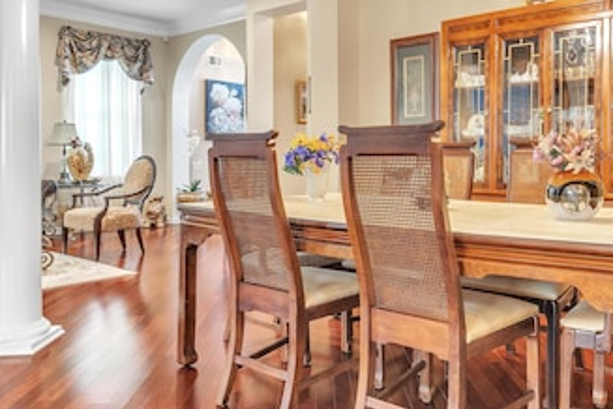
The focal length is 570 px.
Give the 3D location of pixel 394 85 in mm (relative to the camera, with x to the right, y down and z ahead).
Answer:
(761, -1021, 4770)

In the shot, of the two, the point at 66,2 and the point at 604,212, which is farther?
the point at 66,2

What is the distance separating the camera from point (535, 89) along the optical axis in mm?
3666

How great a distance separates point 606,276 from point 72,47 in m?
7.55

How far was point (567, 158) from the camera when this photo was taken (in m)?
1.95

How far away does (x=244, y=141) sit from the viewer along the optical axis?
7.19ft

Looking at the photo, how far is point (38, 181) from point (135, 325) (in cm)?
103

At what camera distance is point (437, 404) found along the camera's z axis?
233 centimetres

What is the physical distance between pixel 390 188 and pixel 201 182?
7396 mm

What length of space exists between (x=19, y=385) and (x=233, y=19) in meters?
5.83

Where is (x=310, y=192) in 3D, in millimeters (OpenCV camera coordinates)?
(31, -67, 2872)

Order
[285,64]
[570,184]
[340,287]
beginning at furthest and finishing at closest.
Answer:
[285,64]
[340,287]
[570,184]

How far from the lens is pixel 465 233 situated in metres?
1.71

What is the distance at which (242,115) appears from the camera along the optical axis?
9534mm

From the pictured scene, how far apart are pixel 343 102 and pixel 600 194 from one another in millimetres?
3247

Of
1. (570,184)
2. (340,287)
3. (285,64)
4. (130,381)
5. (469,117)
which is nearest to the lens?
(570,184)

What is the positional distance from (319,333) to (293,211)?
111 centimetres

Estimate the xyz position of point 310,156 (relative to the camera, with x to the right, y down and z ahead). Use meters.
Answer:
(0.03, -0.22, 2.61)

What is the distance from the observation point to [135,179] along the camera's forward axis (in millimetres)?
6743

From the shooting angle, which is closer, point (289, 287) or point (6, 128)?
point (289, 287)

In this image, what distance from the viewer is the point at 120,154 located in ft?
27.5

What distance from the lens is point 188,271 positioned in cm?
292

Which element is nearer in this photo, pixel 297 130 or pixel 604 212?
pixel 604 212
